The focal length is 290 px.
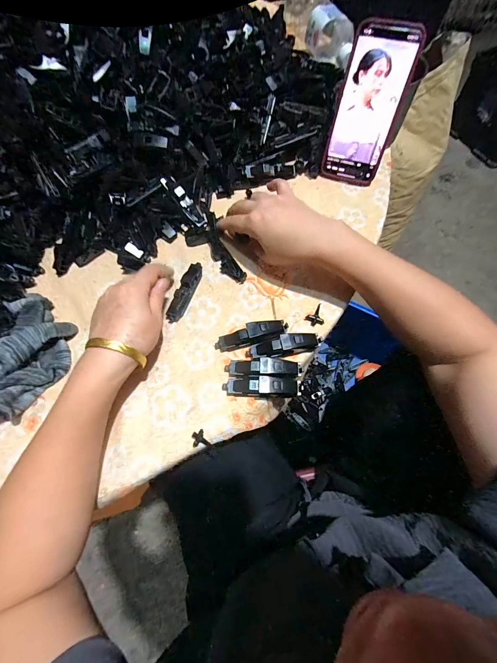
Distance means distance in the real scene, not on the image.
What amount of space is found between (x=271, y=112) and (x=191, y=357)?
0.347 meters

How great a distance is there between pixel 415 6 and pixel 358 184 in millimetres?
1616

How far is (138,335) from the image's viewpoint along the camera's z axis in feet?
0.885

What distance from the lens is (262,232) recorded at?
314 mm

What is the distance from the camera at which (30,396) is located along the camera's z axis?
310 millimetres

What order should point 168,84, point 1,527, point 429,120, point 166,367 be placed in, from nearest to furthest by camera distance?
point 1,527 → point 166,367 → point 168,84 → point 429,120

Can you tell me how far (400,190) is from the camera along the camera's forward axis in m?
0.851

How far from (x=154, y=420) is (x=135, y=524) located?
869 mm

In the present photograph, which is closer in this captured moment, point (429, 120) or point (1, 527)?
point (1, 527)

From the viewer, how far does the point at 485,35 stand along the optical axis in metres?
1.357

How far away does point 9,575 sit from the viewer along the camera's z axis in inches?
8.34

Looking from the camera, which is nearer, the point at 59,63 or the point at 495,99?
the point at 59,63

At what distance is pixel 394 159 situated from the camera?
768 millimetres

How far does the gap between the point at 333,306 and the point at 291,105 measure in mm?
284

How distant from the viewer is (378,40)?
1.085 feet

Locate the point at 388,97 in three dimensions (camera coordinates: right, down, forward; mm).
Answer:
(169, -283, 353)

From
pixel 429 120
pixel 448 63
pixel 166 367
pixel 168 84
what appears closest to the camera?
pixel 166 367

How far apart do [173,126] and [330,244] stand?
250 millimetres

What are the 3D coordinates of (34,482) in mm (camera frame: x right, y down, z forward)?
(-171, 121, 233)

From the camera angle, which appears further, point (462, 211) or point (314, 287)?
point (462, 211)

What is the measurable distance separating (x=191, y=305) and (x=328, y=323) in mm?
164

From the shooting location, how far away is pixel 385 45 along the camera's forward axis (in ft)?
1.085

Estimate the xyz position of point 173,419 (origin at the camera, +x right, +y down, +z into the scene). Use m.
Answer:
(-0.078, 0.091, 0.302)
